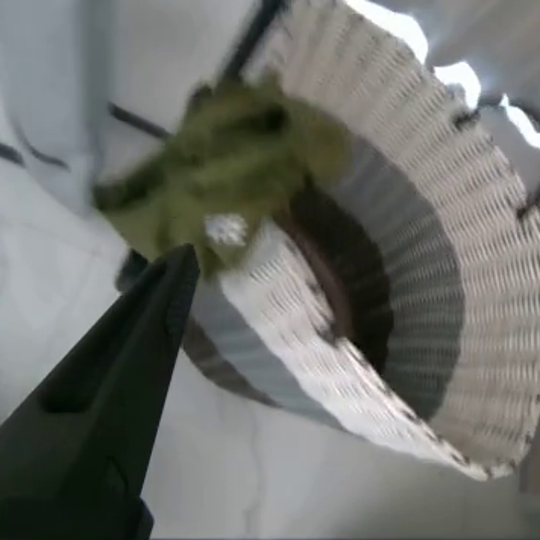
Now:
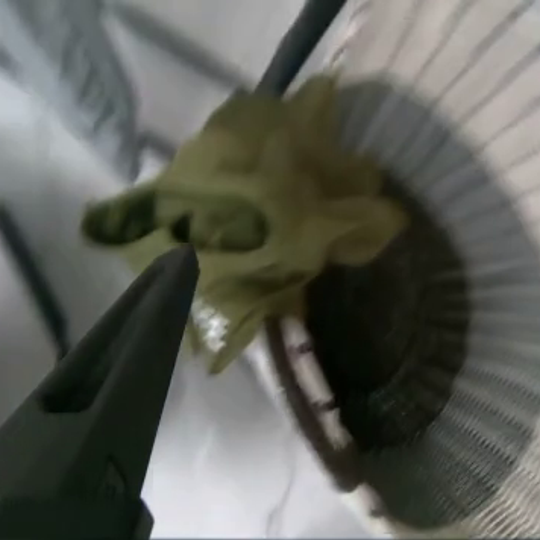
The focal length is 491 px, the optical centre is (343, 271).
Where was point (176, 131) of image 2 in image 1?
[109, 176]
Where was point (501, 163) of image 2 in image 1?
[389, 148]
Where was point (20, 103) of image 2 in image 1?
out of view
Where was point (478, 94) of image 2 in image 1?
[366, 99]
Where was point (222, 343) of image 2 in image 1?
[242, 243]
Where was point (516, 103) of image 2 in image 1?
[393, 100]
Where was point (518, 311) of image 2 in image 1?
[423, 268]
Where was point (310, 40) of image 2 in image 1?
[245, 65]
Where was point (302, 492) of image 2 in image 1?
[274, 484]
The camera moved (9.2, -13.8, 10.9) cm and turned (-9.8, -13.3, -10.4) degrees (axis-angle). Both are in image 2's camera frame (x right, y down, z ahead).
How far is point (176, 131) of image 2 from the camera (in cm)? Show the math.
Match in image 1: (109, 176)
Lens distortion: small
Without the rotation = (109, 176) rotated by (9.8, 13.3, 10.4) degrees = (255, 65)
Shift in x = 255 - 176 = 79 px
Pixels from centre = 255 - 343 = -88 px
Depth = (focal length × move right - pixels from centre × move ahead) / shift = (491 × 9.2 - (-88) × 10.9) / 79 = (4517.2 - (-959.2)) / 79 = 5476.4 / 79 = 69.3 cm
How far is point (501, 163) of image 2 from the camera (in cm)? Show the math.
Match in image 1: (389, 148)
Lens distortion: small
Without the rotation = (389, 148) rotated by (9.8, 13.3, 10.4) degrees = (548, 67)
Shift in y = 67 - 163 = -96 px
Pixels from centre = 67 - 271 = -204 px
Depth = (focal length × move down - pixels from centre × move ahead) / shift = (491 × (-13.8) - (-204) × 10.9) / (-96) = (-6775.8 - (-2223.6)) / (-96) = -4552.2 / (-96) = 47.4 cm
